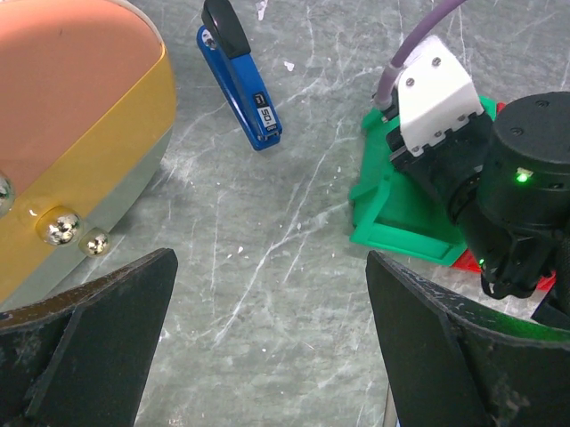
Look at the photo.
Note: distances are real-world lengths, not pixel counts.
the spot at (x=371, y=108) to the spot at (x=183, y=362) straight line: 13.8 in
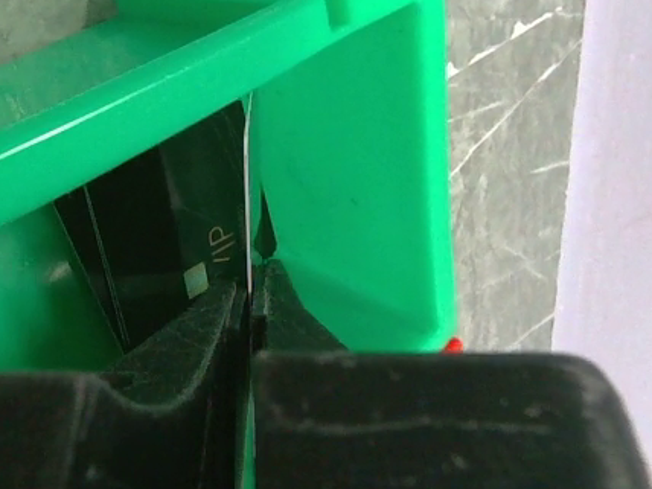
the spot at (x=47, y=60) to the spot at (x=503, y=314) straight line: 15.1 in
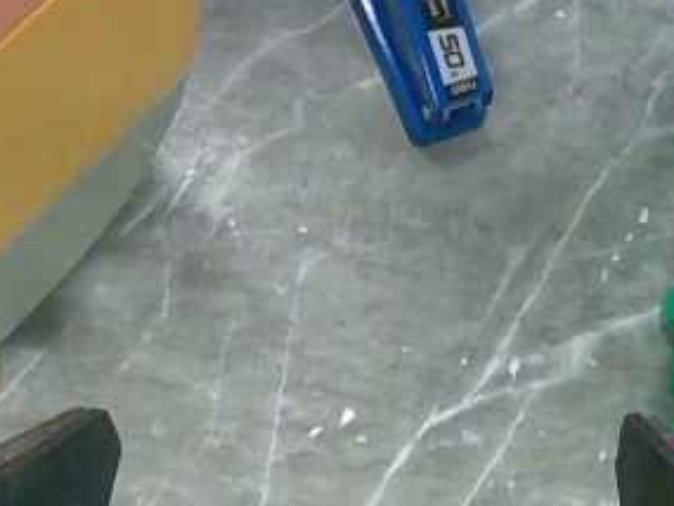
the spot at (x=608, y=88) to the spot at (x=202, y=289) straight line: 7.2 in
